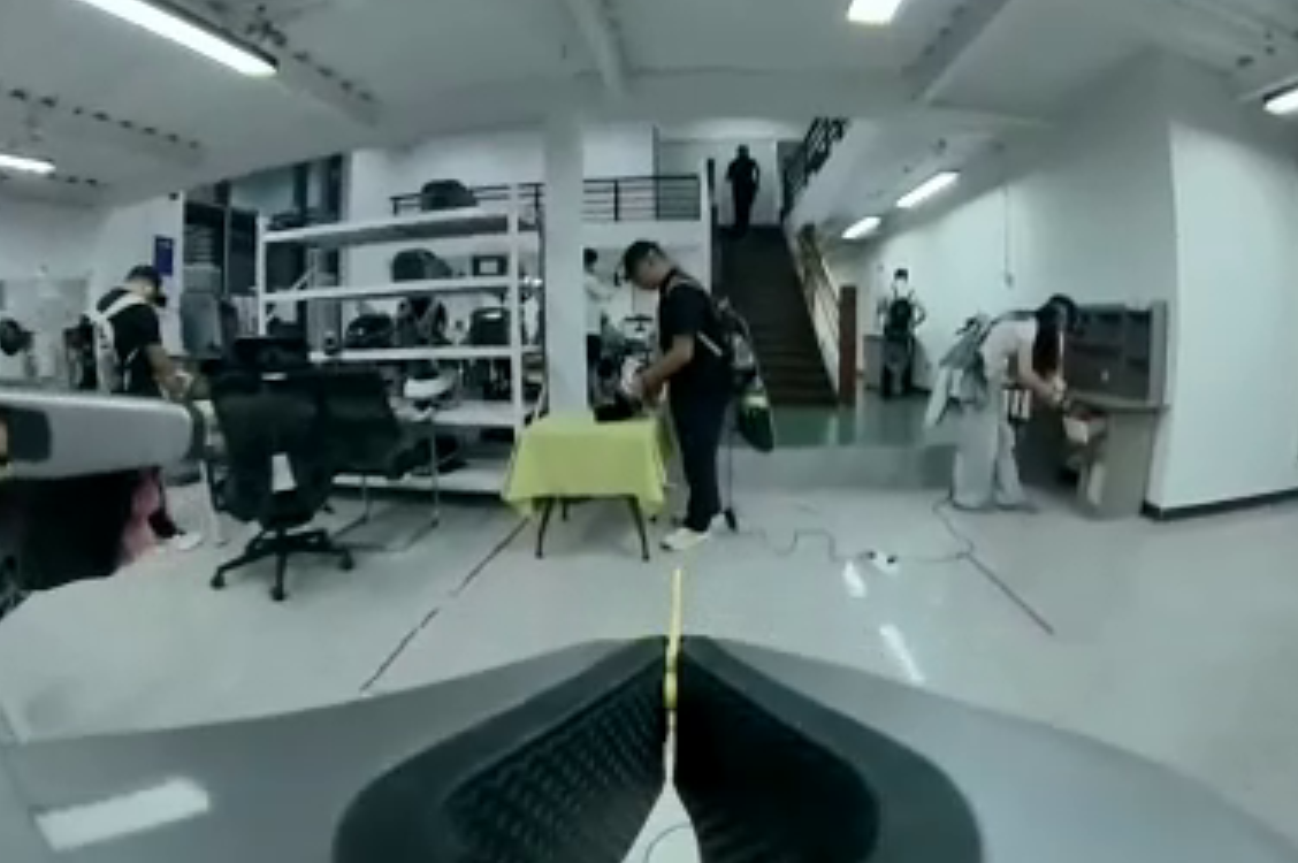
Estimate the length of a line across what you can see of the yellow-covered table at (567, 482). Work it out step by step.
True size ≈ 77.0 cm
Endpoints: (505, 481), (664, 486)
Size in the image = √((664 - 505)² + (486 - 481)²) = 159 px
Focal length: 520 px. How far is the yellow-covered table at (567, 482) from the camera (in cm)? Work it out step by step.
Depth = focal length × true size / size in the image = 520 × 77.0 / 159 = 251.8 cm
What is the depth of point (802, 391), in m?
5.49
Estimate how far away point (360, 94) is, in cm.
324.8
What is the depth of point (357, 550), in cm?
248.3
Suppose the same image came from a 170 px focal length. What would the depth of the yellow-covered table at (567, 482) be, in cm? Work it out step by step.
Depth = focal length × true size / size in the image = 170 × 77.0 / 159 = 82.3 cm
